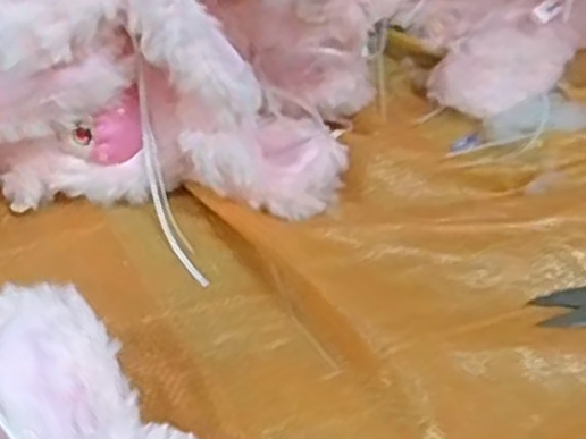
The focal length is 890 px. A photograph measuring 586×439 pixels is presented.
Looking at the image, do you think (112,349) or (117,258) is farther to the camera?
(117,258)

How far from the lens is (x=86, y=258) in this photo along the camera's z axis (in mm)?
456

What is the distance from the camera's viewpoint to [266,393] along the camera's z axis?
399 millimetres

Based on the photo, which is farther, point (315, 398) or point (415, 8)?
point (415, 8)

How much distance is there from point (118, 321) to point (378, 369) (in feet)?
0.41

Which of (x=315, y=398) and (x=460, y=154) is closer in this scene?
(x=315, y=398)

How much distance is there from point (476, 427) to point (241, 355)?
107 millimetres

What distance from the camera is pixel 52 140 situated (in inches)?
18.50

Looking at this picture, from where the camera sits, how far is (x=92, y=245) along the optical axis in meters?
0.46

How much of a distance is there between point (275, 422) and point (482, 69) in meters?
0.26

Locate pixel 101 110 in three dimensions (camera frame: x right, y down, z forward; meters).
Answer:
(-0.101, -0.058, 0.464)

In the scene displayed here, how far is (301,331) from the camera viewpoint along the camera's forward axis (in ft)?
1.41

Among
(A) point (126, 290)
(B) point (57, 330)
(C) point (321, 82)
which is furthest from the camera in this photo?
(C) point (321, 82)

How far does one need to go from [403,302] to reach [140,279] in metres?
0.13

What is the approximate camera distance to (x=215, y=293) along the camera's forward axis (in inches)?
17.59

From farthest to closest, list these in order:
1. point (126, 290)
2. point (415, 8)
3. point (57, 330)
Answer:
point (415, 8) > point (126, 290) > point (57, 330)

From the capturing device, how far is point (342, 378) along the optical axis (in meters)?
0.40

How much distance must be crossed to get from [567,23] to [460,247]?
0.18m

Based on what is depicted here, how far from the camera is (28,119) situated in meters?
0.45

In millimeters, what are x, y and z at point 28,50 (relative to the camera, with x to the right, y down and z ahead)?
(-123, -79, 405)

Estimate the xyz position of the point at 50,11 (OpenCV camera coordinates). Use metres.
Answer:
(-0.113, -0.097, 0.406)

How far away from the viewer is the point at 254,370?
1.342 ft

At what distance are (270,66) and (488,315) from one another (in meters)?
0.19
